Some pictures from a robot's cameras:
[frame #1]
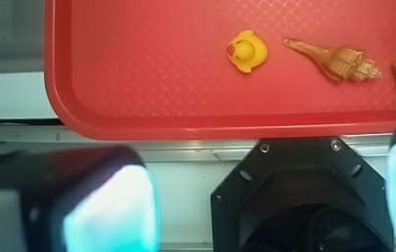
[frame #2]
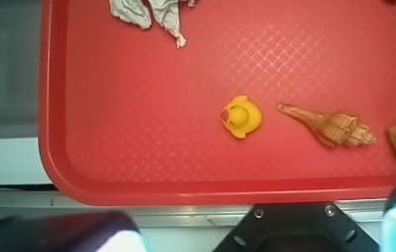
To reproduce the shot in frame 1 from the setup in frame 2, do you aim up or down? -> down
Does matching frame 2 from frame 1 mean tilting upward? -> yes
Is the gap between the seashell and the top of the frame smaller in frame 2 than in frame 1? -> no
